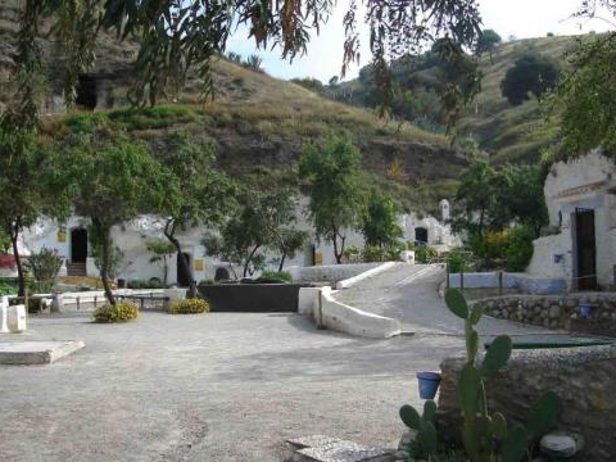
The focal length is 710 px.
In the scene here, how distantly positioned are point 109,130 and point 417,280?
40.0 feet

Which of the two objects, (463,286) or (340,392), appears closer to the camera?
(340,392)

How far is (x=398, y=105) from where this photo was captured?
6879mm

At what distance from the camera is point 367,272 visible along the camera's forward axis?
28.7m

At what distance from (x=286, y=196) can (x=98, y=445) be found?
26.8 m

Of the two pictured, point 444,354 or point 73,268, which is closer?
point 444,354

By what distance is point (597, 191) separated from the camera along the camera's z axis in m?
20.1

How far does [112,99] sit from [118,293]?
44402 mm

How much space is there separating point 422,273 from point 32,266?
1772cm

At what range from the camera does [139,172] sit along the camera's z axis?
69.5 ft

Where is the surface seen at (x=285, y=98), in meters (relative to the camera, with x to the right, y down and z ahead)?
(-2.46, -14.65, 78.90)

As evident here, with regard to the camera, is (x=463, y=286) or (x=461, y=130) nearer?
(x=461, y=130)

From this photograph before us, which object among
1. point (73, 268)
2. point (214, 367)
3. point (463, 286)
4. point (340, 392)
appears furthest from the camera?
point (73, 268)

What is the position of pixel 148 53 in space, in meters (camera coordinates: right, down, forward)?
(-0.98, -1.09, 4.43)

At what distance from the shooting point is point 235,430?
7.00 metres

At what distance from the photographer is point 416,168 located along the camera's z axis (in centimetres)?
6046

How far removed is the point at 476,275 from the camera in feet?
75.2

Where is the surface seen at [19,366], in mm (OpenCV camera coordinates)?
(-4667, 2197, 11820)

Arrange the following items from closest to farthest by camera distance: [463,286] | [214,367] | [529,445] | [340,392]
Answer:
[529,445] → [340,392] → [214,367] → [463,286]

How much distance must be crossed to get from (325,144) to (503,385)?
1351 inches

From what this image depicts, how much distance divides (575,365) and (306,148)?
118 feet

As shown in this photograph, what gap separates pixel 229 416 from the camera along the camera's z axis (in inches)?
300

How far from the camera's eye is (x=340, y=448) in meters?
5.64
